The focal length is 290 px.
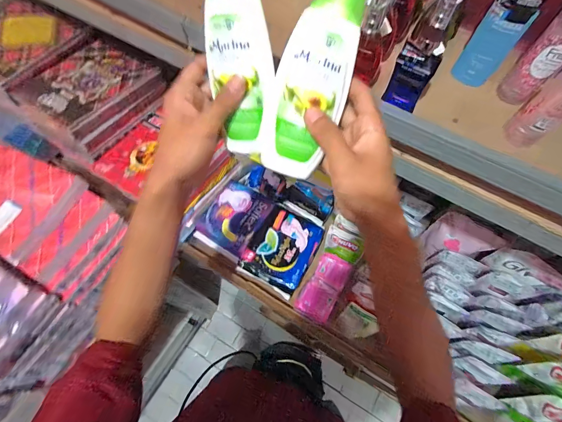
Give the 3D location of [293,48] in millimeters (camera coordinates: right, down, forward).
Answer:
(12, -146, 260)

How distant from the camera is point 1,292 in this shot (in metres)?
0.465

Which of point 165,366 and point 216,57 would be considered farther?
point 165,366

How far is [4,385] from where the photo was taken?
1.724ft

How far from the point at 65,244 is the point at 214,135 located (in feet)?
1.320

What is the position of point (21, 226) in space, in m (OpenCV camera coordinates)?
(-0.426, 0.025, 0.503)

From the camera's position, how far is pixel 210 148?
0.999 feet

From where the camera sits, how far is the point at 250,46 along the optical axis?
10.73 inches

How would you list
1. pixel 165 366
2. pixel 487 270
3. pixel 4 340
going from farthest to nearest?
1. pixel 165 366
2. pixel 487 270
3. pixel 4 340

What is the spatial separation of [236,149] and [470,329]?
2.162 ft

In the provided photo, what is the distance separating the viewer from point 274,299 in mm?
710

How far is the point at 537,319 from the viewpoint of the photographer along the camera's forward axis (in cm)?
64.9

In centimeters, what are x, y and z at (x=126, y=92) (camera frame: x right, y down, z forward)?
(-34.7, -26.9, 67.1)

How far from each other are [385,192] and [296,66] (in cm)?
13.8

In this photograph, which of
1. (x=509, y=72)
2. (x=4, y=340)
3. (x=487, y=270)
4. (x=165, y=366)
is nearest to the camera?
(x=509, y=72)

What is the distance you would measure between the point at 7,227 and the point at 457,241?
0.886 meters

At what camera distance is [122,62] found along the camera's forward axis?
71.1 cm

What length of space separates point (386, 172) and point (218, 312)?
1.372 m

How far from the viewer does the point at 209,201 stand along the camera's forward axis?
75.9cm

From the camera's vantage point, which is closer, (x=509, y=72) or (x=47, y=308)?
(x=509, y=72)

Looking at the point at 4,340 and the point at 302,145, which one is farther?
the point at 4,340

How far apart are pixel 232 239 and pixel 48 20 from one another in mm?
705

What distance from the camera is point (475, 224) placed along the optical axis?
63.4 cm
